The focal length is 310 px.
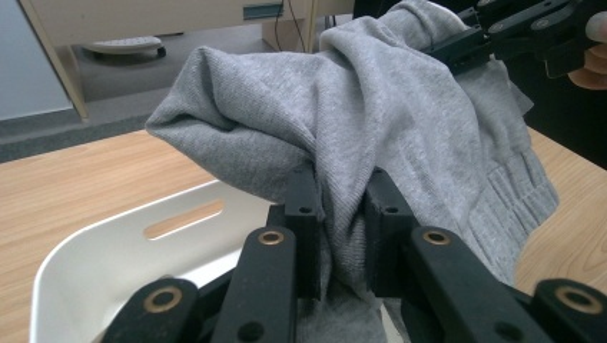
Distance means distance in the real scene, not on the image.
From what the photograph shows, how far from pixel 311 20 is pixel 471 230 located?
1.668m

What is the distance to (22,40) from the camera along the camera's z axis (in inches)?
43.18

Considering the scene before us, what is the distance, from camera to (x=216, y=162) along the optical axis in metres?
0.118

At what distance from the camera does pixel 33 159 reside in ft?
1.295

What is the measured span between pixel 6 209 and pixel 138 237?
0.684ft

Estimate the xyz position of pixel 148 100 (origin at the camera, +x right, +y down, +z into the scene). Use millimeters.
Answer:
(-765, -346, 1514)

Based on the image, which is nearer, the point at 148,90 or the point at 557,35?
the point at 557,35

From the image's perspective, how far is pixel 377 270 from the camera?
80 millimetres

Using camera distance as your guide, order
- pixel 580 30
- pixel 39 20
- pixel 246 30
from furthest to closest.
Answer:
pixel 246 30 → pixel 39 20 → pixel 580 30

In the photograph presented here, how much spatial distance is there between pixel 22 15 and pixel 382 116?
145.9 cm

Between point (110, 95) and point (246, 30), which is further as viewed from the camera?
point (246, 30)

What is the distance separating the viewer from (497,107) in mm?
194

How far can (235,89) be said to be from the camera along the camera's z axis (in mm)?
111

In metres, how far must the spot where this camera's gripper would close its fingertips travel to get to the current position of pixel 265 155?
0.027

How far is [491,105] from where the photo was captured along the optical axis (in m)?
0.194

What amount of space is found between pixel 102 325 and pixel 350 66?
292 mm

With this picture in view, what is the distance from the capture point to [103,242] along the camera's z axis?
23.7cm

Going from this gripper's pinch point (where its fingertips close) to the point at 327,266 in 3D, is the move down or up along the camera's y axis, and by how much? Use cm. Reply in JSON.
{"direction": "down", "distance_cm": 2.1}

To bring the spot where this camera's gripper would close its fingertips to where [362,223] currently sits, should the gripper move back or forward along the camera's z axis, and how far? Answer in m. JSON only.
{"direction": "back", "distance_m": 0.022}

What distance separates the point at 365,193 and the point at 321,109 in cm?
3.9

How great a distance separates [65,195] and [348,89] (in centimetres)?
37.9

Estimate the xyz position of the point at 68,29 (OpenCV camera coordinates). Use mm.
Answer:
(-899, -541, 1172)

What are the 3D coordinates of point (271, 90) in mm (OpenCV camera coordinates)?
(-13, -31, 120)

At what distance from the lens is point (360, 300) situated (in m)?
0.097

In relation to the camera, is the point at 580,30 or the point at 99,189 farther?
the point at 99,189

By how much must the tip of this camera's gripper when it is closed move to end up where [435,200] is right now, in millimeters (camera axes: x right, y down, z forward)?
(45, 5, 15)

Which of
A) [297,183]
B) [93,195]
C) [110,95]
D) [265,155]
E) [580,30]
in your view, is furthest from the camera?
[110,95]
